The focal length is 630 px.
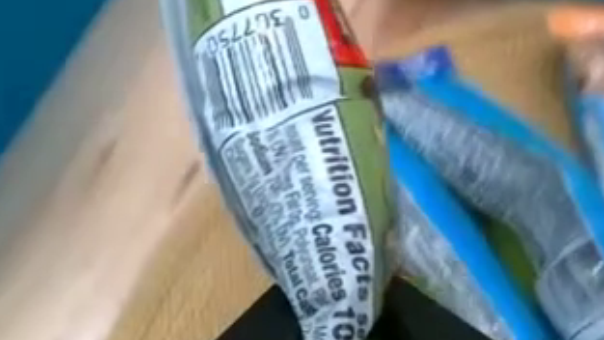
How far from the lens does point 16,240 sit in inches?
7.12

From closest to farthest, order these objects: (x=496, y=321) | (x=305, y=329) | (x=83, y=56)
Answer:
(x=305, y=329) → (x=496, y=321) → (x=83, y=56)

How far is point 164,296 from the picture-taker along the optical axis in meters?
0.17

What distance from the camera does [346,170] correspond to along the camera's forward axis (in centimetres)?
9.3

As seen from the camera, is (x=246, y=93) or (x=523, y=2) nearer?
(x=246, y=93)

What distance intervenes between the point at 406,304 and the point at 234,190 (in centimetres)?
3.1

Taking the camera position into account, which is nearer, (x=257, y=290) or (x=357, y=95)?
(x=357, y=95)

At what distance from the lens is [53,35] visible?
0.18 m

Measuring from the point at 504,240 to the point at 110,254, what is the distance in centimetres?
10.9

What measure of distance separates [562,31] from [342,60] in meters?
0.13

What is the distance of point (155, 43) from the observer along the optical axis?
0.21m

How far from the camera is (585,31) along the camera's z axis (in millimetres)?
198

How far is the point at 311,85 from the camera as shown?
0.313 feet

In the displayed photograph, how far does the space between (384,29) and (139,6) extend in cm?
8.3

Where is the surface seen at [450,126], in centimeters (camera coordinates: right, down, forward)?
(4.0, -1.1, 16.9)

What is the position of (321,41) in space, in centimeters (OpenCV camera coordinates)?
(0.3, -2.0, 9.8)

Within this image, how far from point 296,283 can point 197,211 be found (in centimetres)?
10.1

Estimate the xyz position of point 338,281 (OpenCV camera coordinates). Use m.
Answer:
(0.005, 0.016, 0.088)

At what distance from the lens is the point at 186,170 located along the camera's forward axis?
0.625 feet

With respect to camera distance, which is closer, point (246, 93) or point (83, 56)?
point (246, 93)

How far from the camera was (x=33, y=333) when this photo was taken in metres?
0.17

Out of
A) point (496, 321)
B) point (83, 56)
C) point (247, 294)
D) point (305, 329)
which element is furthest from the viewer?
point (83, 56)

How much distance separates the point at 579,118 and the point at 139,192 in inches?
5.22
